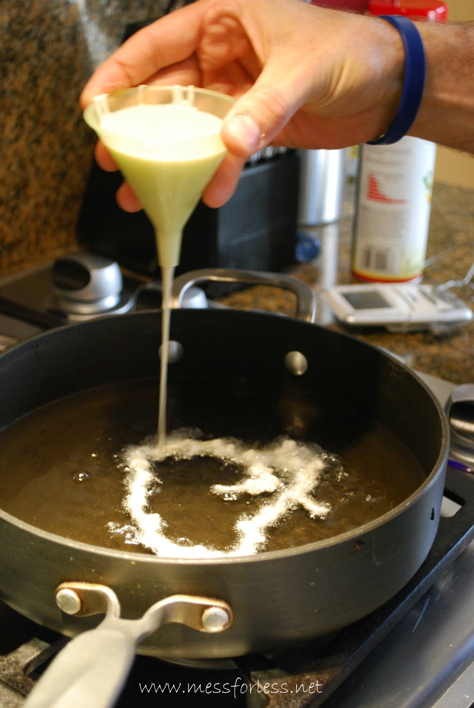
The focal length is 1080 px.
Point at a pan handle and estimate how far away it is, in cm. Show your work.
Position in the image: (251, 279)
Edge pixels: (175, 278), (314, 294)
Span in the image = sqrt((314 - 175)**2 + (294 - 278)**2) = 140 px
Actual span ~ 9.1 cm
Distance from the camera = focal length * actual span / span in the image = 1080 * 9.1 / 140 = 70.2 cm
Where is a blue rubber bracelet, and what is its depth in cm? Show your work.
Position in the image: (409, 80)
Edge pixels: (399, 140), (411, 22)
Span in the image = sqrt((411 - 399)**2 + (140 - 22)**2) = 119 px
Actual span ~ 7.0 cm
Distance from the camera = focal length * actual span / span in the image = 1080 * 7.0 / 119 = 63.5 cm
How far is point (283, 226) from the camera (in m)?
0.89
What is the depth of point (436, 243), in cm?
99.0
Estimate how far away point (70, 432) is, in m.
0.65
